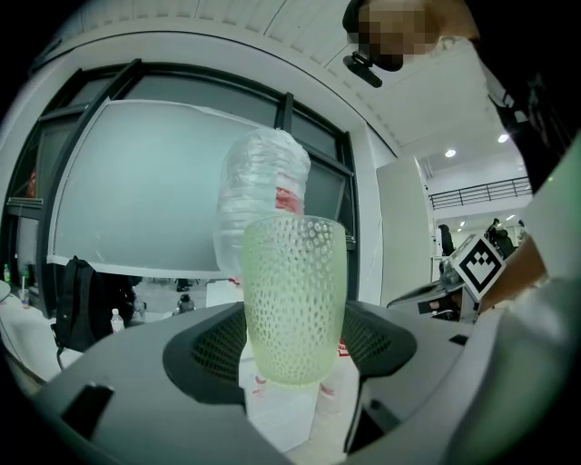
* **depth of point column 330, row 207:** 1.4 m.
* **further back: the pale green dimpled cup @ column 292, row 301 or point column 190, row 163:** Point column 190, row 163.
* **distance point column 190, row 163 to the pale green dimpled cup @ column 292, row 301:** 1.0 m.
